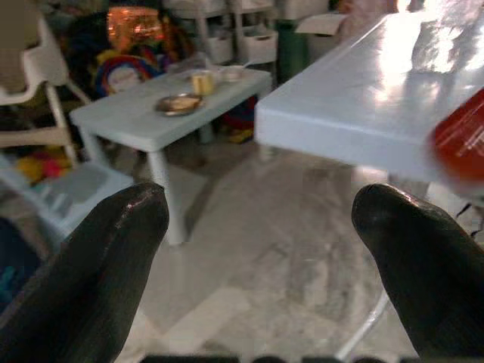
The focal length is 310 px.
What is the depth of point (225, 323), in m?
0.923
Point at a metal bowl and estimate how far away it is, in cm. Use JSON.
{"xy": [180, 105], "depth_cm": 105.8}
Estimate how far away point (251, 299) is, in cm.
98.1
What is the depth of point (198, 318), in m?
0.939
